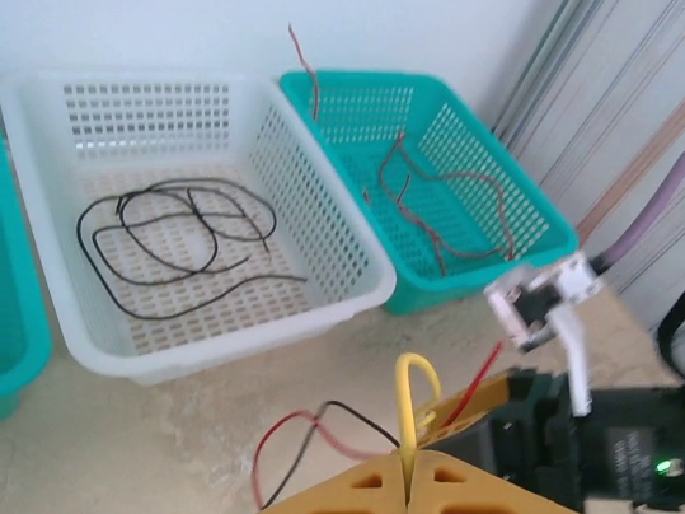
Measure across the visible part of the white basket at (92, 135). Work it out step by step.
Physical span ~ 27.1 cm
Opposite edges: (37, 244), (325, 157)
Apparent span = sqrt((325 - 37)**2 + (244 - 157)**2) = 301 px
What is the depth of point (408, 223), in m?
0.665
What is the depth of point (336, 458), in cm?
44.7
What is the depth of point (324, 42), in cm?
68.2
